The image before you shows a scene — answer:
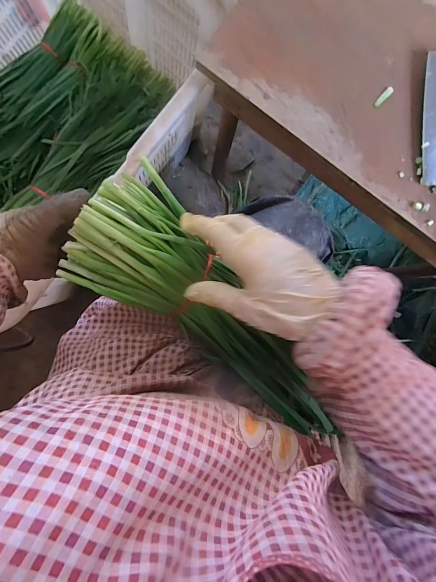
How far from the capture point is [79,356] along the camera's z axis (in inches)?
13.51

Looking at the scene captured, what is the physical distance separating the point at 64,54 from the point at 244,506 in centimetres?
87.5

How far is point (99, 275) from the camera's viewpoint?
1.008 feet

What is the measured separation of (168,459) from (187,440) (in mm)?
17

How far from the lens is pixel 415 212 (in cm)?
42.8

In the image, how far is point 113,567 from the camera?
5.11 inches

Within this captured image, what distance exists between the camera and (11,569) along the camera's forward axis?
10.5 centimetres

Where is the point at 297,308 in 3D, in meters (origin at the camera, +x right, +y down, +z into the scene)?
(0.059, 0.013, 0.222)

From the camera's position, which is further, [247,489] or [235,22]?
[235,22]

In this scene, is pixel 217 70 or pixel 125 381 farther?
pixel 217 70

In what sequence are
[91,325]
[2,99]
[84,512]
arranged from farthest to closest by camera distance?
[2,99]
[91,325]
[84,512]

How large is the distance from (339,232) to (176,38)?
0.576 meters

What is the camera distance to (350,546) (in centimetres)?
22.3

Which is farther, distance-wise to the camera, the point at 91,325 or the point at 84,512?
the point at 91,325

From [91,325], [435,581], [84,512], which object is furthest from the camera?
[91,325]

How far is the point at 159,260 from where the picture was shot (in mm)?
279

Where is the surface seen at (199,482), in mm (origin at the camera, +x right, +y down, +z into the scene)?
(-11, 113, 175)

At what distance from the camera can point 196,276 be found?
300mm

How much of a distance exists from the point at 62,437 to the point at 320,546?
0.128 metres

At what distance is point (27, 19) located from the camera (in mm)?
622

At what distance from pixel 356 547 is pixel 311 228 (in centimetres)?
33.1

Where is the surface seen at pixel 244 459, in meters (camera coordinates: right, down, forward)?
(0.018, 0.116, 0.204)

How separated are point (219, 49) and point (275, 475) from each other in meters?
0.501
